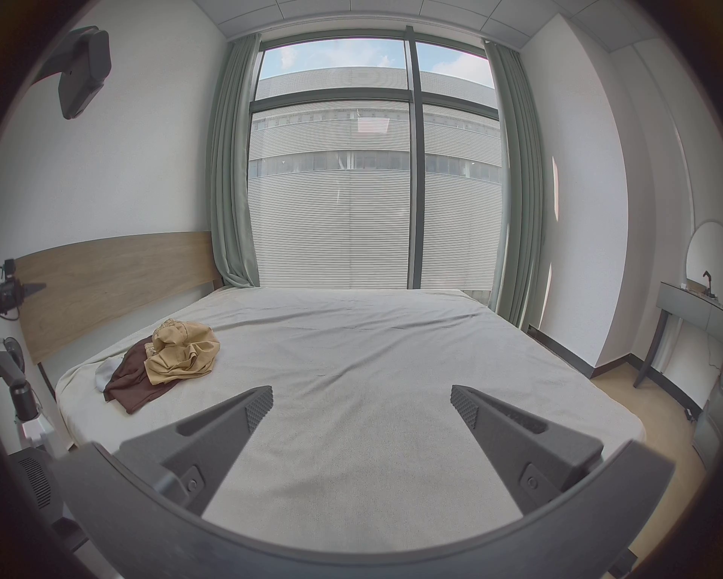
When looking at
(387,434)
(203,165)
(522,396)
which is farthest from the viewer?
(203,165)

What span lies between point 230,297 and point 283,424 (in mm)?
1138

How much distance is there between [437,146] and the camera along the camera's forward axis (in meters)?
1.26

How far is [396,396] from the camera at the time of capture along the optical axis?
1.483 ft

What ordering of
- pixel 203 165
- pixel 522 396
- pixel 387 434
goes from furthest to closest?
pixel 203 165 → pixel 522 396 → pixel 387 434

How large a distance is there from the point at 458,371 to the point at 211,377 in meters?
0.76

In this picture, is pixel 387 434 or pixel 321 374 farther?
pixel 321 374

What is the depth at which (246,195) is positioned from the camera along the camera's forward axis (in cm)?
132.2

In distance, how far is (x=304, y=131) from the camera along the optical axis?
4.303 ft

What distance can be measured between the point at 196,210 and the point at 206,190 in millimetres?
201

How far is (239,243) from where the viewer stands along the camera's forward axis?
1.36 m

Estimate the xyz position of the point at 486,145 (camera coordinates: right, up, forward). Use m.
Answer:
(1.059, 1.216, 1.232)

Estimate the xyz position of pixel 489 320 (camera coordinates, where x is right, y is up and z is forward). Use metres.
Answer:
(0.657, -0.159, 0.886)

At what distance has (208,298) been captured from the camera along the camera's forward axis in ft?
3.83

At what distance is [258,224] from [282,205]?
0.26m

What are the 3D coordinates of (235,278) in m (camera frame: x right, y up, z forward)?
(-1.010, 0.096, 1.404)

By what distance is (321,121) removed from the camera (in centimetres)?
129.4

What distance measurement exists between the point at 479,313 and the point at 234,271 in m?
1.76

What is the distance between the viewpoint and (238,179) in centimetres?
121.9

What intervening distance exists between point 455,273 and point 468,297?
277 mm

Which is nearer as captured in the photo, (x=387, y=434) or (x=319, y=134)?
(x=387, y=434)

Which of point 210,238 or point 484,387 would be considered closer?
point 484,387

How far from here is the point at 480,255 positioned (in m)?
1.44
